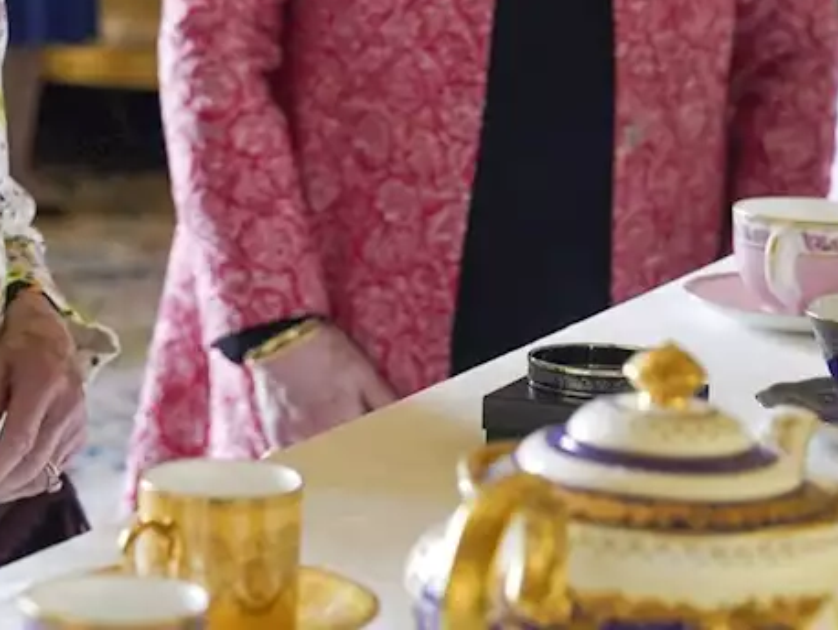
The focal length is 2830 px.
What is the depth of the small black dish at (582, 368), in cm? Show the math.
Opposite edges: (527, 354), (636, 353)
Physical span ≈ 6.2 cm
Span in pixels = √((636 - 527)² + (354 - 353)²) = 109 px
Depth = focal length · physical span / span in pixels = 2830 · 6.2 / 109 = 161.0 cm
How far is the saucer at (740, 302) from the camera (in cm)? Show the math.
Opposite edges: (700, 272), (799, 335)
Physical span ≈ 8.1 cm
Span in pixels = √((799 - 700)² + (335 - 272)²) = 117 px
Depth = focal length · physical span / span in pixels = 2830 · 8.1 / 117 = 195.9 cm
